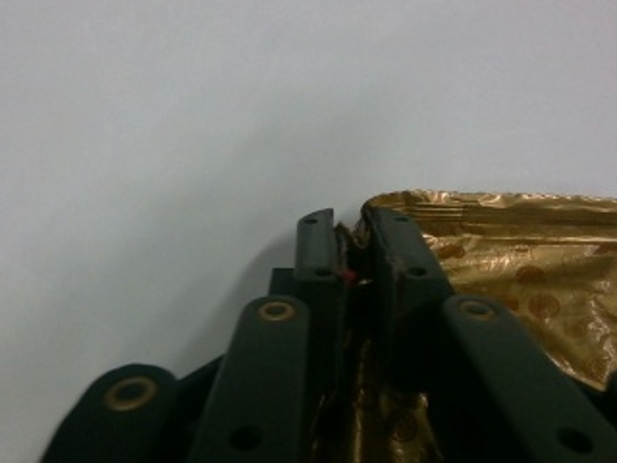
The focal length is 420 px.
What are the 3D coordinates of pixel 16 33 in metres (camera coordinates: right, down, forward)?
(-0.102, -0.069, 0.146)

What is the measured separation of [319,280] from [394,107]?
0.265 feet

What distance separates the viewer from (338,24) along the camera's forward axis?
0.476 feet

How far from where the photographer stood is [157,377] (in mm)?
61

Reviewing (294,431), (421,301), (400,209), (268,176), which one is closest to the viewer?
(294,431)

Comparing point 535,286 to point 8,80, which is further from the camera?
point 8,80

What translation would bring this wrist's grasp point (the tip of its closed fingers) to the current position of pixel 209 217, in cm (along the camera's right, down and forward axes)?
(-3.9, -1.2, 0.6)

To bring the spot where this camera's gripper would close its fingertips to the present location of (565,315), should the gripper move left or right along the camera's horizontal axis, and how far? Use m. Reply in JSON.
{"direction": "right", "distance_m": 0.040}

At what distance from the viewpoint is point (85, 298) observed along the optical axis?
111mm

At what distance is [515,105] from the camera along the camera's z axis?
0.430 feet

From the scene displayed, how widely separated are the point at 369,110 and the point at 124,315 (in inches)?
3.64

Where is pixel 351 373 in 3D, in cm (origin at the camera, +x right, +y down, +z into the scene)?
(0.8, 2.8, 8.2)

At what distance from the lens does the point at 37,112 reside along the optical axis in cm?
13.4

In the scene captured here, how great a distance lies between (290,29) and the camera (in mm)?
144

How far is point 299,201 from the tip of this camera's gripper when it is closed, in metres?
0.022

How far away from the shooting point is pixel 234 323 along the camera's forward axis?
0.108 metres

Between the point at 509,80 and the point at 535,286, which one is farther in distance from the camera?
the point at 509,80

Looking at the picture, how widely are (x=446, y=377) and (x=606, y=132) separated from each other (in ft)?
0.352

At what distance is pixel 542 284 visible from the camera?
85 mm

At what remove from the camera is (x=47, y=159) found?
0.127 m

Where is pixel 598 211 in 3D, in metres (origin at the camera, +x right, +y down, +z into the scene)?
(0.061, -0.004, 0.087)

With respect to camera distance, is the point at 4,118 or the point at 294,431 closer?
the point at 294,431

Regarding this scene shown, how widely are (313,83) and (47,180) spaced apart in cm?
8.6

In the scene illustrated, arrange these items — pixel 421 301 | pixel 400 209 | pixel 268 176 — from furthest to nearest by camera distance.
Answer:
1. pixel 268 176
2. pixel 400 209
3. pixel 421 301

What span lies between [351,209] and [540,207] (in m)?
0.048

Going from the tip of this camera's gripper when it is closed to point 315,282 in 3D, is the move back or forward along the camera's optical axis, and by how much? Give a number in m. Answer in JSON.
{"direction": "back", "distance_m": 0.042}

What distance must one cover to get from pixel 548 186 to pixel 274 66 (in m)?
0.093
